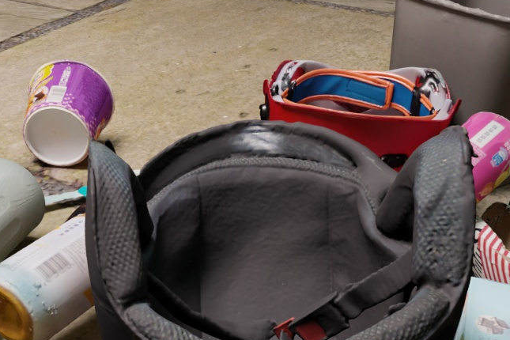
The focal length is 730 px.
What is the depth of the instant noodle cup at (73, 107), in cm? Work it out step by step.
Edge pixels: (68, 60), (68, 167)
True span ~ 13.1 cm
Apparent span = 167 - 60 = 107 px
Depth = focal length * true span / apparent span = 730 * 13.1 / 107 = 89.4 cm
